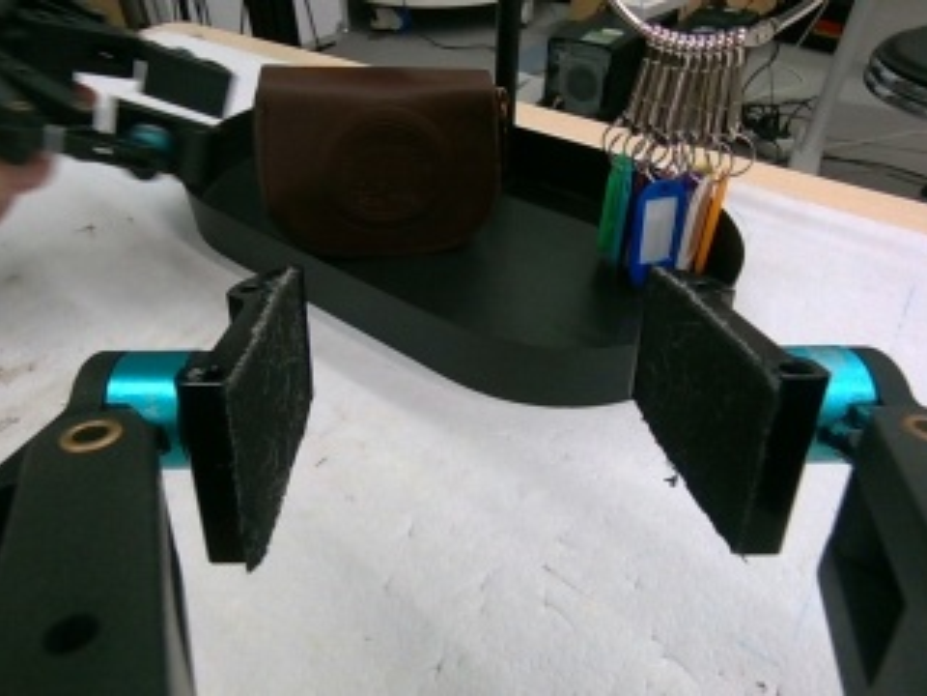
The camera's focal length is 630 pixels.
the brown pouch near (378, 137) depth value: 10.5 inches
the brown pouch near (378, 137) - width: 4.1 inches
